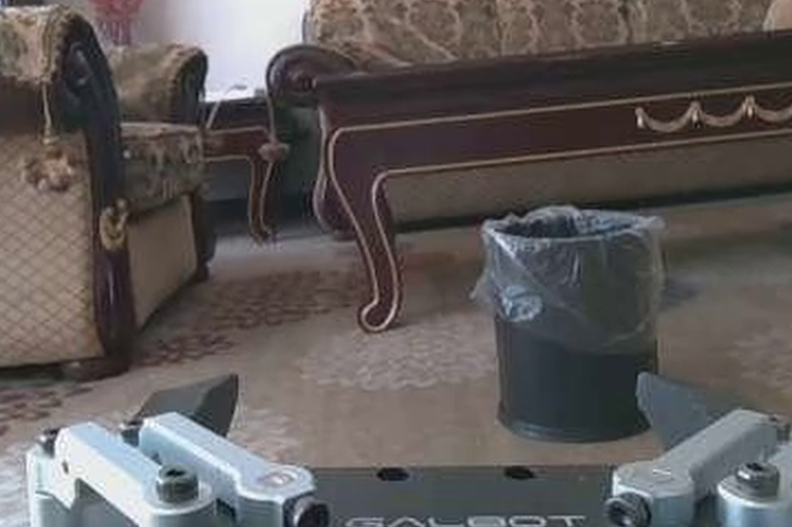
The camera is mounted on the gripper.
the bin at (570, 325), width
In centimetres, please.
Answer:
20.3 centimetres
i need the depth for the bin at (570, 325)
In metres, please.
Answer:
1.076 metres
